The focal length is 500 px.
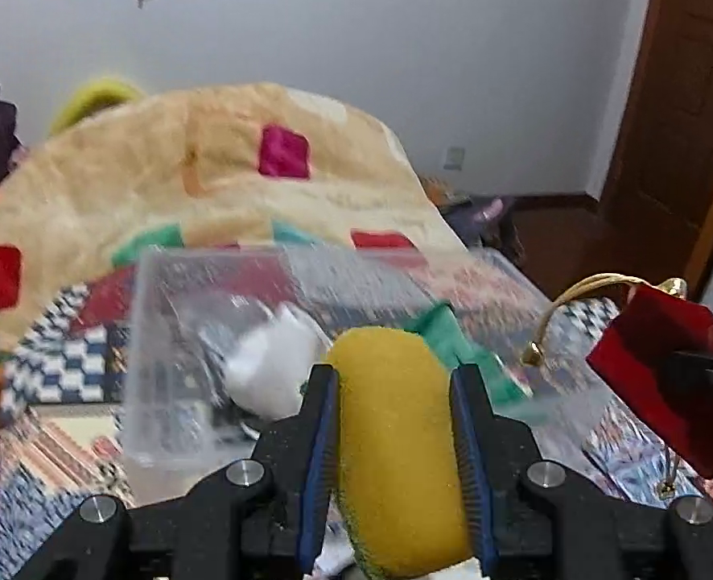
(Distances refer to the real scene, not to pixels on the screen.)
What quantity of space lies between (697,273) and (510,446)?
1406 mm

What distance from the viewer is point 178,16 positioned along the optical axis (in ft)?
4.05

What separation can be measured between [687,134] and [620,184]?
1.506 feet

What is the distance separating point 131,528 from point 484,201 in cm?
159.7

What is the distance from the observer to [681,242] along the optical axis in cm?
177.8

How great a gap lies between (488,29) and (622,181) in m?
1.01

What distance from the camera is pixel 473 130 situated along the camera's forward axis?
6.037ft

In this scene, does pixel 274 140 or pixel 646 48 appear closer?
pixel 274 140

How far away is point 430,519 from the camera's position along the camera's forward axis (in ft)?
0.31

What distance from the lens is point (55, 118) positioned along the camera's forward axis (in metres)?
1.25

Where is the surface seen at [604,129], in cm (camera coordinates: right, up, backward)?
(119.2, 76.7, -208.3)

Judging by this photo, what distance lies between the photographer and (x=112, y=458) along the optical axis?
0.782ft

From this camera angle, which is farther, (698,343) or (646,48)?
(646,48)

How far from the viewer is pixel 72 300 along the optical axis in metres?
0.44

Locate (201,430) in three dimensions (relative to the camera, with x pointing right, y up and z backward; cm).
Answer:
(-9.0, -8.1, -26.8)

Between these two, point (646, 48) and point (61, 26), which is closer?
point (61, 26)

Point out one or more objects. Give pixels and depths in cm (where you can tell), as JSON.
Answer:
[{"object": "yellow sponge", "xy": [397, 460], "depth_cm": 10.0}, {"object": "clear bin", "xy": [195, 349]}]

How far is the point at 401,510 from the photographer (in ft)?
0.31
